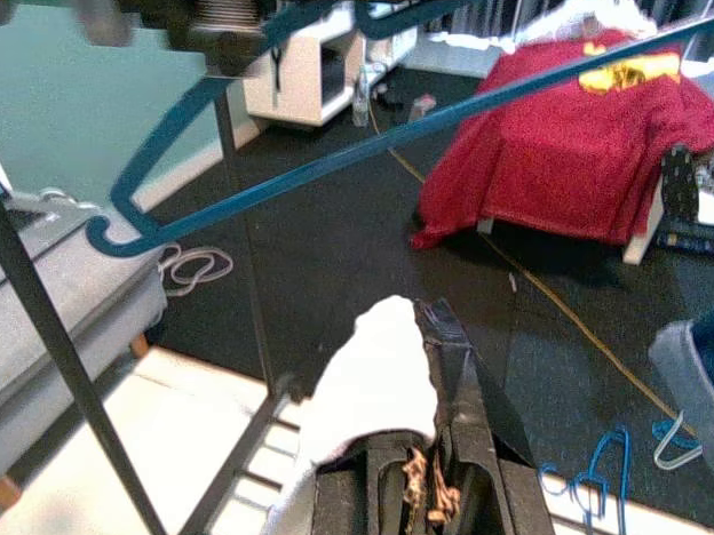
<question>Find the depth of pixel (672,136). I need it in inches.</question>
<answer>41.7 inches</answer>
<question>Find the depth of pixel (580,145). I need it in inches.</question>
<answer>45.4 inches</answer>
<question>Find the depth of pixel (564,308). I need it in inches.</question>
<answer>50.2 inches</answer>
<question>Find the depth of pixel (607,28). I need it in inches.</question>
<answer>57.9 inches</answer>
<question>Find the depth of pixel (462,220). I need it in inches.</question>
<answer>53.0 inches</answer>
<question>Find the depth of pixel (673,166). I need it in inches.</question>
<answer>40.4 inches</answer>
